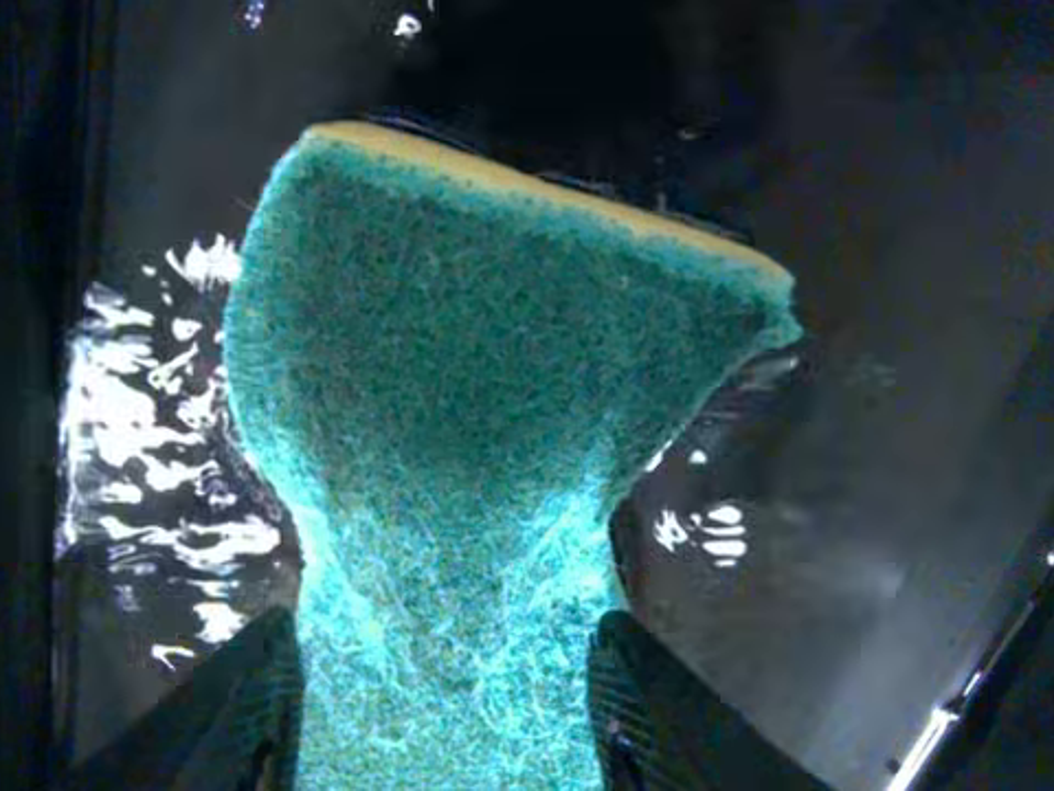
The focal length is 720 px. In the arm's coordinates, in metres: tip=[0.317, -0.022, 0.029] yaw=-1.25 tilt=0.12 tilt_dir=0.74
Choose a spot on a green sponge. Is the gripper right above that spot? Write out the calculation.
Green sponge: at (484, 440)
Where the gripper would land: (438, 622)
Error right in the picture ~ 0.005 m
Error up in the picture ~ 0.029 m
Picture right, in the arm's axes = (cos(yaw), sin(yaw)) = (cos(-1.25), sin(-1.25)) = (0.315, -0.949)
Picture up, in the arm's axes = (-sin(yaw), cos(yaw)) = (0.949, 0.315)
Move = error right * picture right + error up * picture up = 0.005 * (0.315, -0.949) + 0.029 * (0.949, 0.315) = (0.029, 0.004) m
Goal = tip + move = (0.317, -0.022) + (0.029, 0.004) = (0.346, -0.018) m
Length of the move = sqrt(0.029**2 + 0.004**2) = 0.029 m
Lined up (within 0.02 m)? 0.029 >= 0.02, so no
